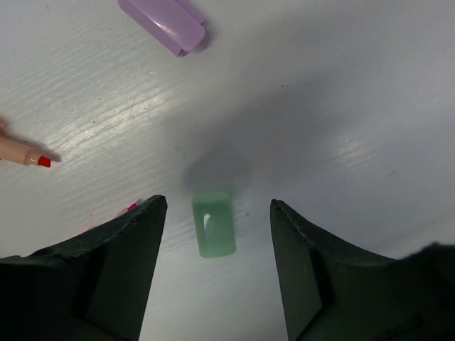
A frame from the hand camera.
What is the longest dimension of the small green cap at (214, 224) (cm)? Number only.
4.0
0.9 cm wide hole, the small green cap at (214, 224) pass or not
No
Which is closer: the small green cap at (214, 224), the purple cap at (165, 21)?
purple cap
